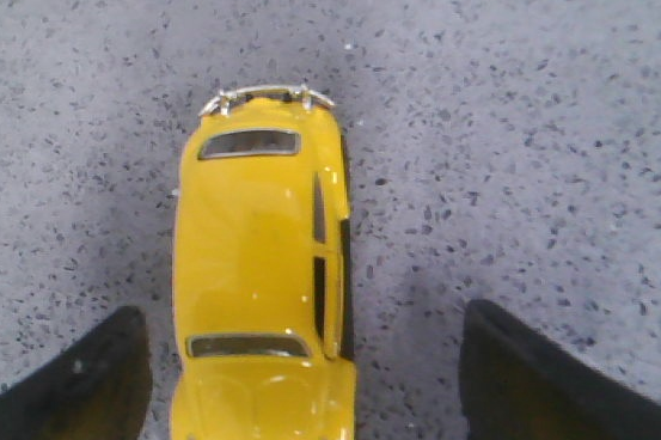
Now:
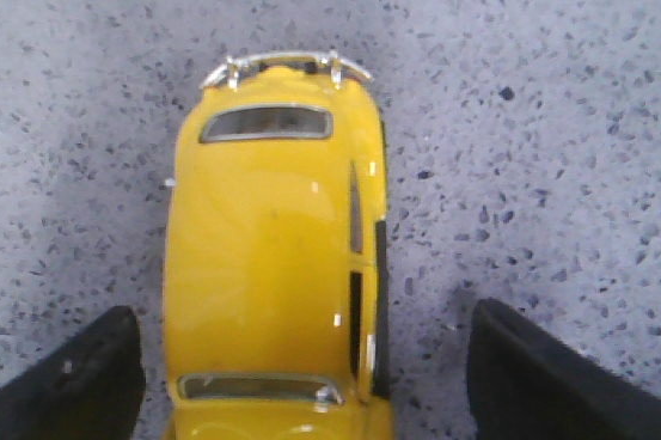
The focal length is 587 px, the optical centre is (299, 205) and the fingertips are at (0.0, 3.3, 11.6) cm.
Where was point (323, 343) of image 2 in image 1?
[295, 312]
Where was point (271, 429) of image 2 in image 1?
[257, 379]
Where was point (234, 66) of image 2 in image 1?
[225, 97]
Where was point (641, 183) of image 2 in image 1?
[551, 185]
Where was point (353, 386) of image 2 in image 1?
[319, 346]
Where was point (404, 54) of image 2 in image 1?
[363, 84]
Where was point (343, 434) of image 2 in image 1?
[312, 382]
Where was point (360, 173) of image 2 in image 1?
[324, 182]
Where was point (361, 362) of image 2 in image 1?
[326, 328]
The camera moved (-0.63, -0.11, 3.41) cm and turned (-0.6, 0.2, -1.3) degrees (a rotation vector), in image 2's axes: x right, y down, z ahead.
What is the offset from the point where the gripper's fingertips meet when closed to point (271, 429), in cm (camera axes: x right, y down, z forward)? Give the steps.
In image 1: (257, 379)
Lens distortion: small
With the camera's turn undone = (257, 379) rotated by (0.6, -0.2, 1.3) degrees = (251, 371)
Parallax in y = 371 - 429 = -58 px
Pixels from centre = 371 - 205 = 166 px
Depth = (focal length * move down - pixels from centre * move ahead) / parallax = (587 * (-0.11) - 166 * 3.41) / (-58) = (-64.57 - 566.06) / (-58) = -630.63 / (-58) = 10.9 cm
Right of the camera = (x - centre x) * depth / focal length = (271 - 299) * 10.9 / 587 = -0.5 cm
Down from the camera = (y - centre y) * depth / focal length = (429 - 205) * 10.9 / 587 = 4.2 cm
From the fingertips = (right, down, depth) - fingertips = (-0.5, 4.2, 10.9) - (0.0, 3.3, 11.6) = (-0.5, 0.9, -0.7) cm
If I closed now, would that point be between the fingertips? yes
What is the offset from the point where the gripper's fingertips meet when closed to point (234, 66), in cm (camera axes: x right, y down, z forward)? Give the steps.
In image 1: (225, 97)
Lens distortion: small
With the camera's turn undone = (225, 97) rotated by (0.6, -0.2, 1.3) degrees = (225, 89)
Parallax in y = 89 - 66 = 23 px
Pixels from centre = 89 - 205 = -116 px
Depth = (focal length * move down - pixels from centre * move ahead) / parallax = (587 * (-0.11) - (-116) * 3.41) / 23 = (-64.57 - (-395.56)) / 23 = 330.99 / 23 = 14.4 cm
Right of the camera = (x - centre x) * depth / focal length = (234 - 299) * 14.4 / 587 = -1.6 cm
Down from the camera = (y - centre y) * depth / focal length = (66 - 205) * 14.4 / 587 = -3.4 cm
From the fingertips = (right, down, depth) - fingertips = (-1.6, -3.4, 14.4) - (0.0, 3.3, 11.6) = (-1.6, -6.7, 2.8) cm
If I closed now, would that point be between the fingertips? no
